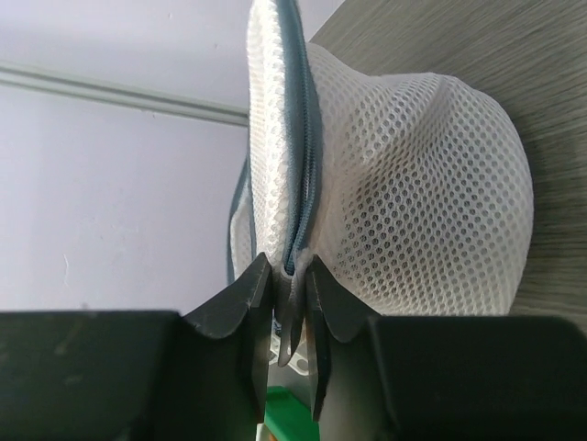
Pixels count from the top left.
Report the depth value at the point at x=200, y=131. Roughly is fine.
That's 28 inches.

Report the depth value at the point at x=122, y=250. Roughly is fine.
That's 25 inches.

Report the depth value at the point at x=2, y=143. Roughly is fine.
That's 23 inches.

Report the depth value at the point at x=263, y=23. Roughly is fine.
That's 4 inches.

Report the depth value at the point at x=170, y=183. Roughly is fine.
That's 27 inches.

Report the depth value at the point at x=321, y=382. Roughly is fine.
That's 3 inches.

